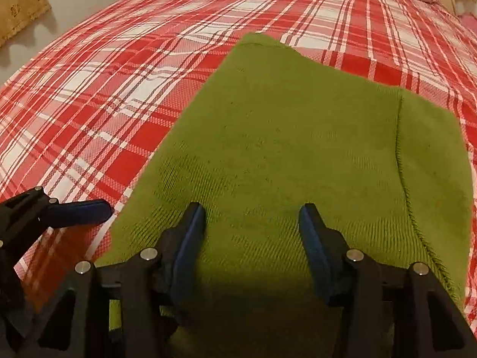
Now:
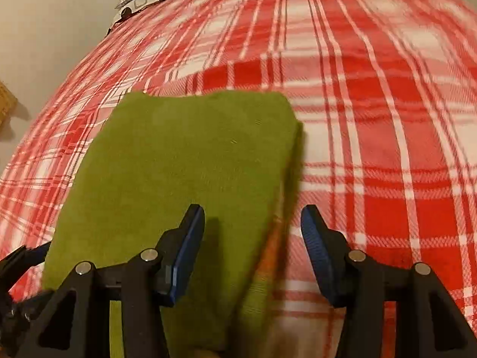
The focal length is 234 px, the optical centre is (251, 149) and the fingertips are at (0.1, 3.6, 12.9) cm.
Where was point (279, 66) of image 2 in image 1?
[417, 85]
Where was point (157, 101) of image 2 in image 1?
[306, 60]
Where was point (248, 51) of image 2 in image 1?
[375, 55]
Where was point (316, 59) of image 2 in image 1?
[445, 95]
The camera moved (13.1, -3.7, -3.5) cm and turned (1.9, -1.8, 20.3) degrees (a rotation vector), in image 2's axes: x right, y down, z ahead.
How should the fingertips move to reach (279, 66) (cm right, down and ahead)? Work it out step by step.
In image 1: (417, 85)
Lens distortion: too large to triangulate
Depth: about 25.0 cm
Right of the camera: about 3.2 cm
Down from the camera: about -9.4 cm
Offset = (right, down, depth) - fingertips = (3.2, -9.4, 25.0) - (0.1, 3.6, 12.9) = (3.1, -13.0, 12.1) cm
Would closing now pinch that exact spot? no
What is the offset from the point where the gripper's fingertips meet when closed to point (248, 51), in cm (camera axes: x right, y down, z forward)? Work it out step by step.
In image 1: (375, 55)
Lens distortion: too large to triangulate
Depth: about 31.2 cm
Right of the camera: about -0.4 cm
Down from the camera: about -14.0 cm
Offset = (right, down, depth) - fingertips = (-0.4, -14.0, 31.2) - (0.1, 3.6, 12.9) = (-0.5, -17.6, 18.3) cm
Would closing now pinch that exact spot? no
